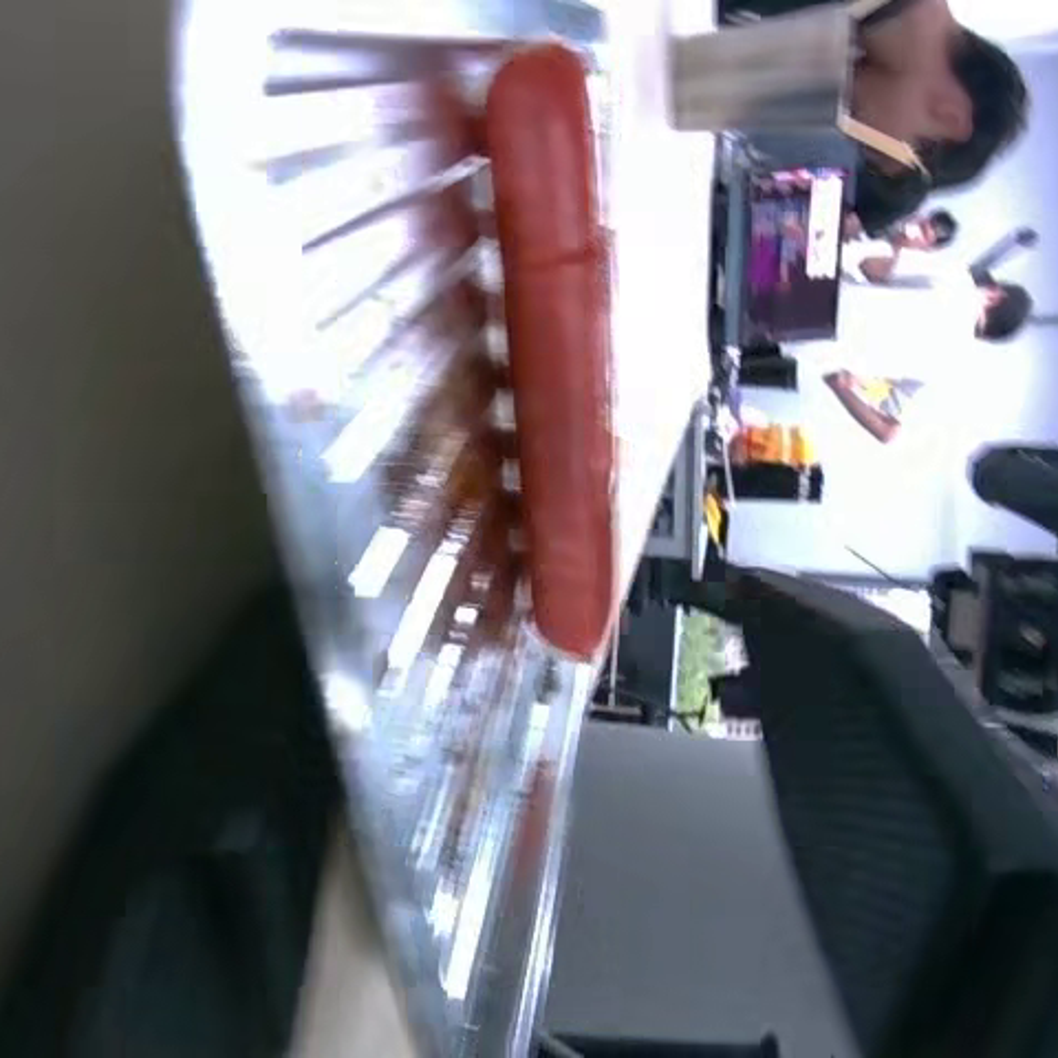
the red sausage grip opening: 0.6 inches
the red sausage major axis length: 3.7 inches
